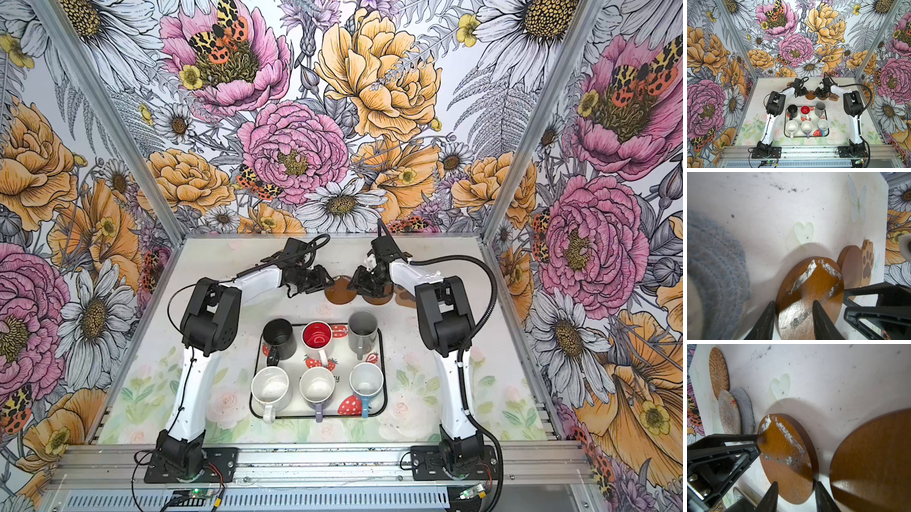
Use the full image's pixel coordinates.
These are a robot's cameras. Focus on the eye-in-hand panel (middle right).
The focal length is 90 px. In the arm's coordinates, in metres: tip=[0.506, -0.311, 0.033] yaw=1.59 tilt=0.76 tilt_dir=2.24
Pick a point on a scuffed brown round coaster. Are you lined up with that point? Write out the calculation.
Scuffed brown round coaster: pixel (808, 282)
Where the gripper would land if it went straight down: (792, 306)
Gap right in the image ≈ 0.020 m
Gap up in the image ≈ 0.020 m
Image right, in the arm's axes = (cos(yaw), sin(yaw)) = (cos(1.59), sin(1.59)) = (-0.019, 1.000)
Image up, in the arm's axes = (-sin(yaw), cos(yaw)) = (-1.000, -0.019)
Move = gap right × image right + gap up × image up = 0.020 × (-0.019, 1.000) + 0.020 × (-1.000, -0.019) = (-0.020, 0.020) m
Target = tip + move = (0.506, -0.311) + (-0.020, 0.020) = (0.486, -0.291) m
Distance to move = √((-0.020)² + 0.020²) = 0.028 m
Lined up (within 0.02 m)? 0.028 ≥ 0.02, so no
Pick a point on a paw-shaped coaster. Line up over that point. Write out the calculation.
Paw-shaped coaster: pixel (867, 265)
Where the gripper would land if it went straight down: (792, 306)
Gap right in the image ≈ 0.267 m
Gap up in the image ≈ 0.013 m
Image right, in the arm's axes = (cos(yaw), sin(yaw)) = (cos(1.59), sin(1.59)) = (-0.019, 1.000)
Image up, in the arm's axes = (-sin(yaw), cos(yaw)) = (-1.000, -0.019)
Move = gap right × image right + gap up × image up = 0.267 × (-0.019, 1.000) + 0.013 × (-1.000, -0.019) = (-0.018, 0.267) m
Target = tip + move = (0.506, -0.311) + (-0.018, 0.267) = (0.488, -0.044) m
Distance to move = √((-0.018)² + 0.267²) = 0.268 m
Lined up before moving (within 0.02 m)? 0.268 ≥ 0.02, so no
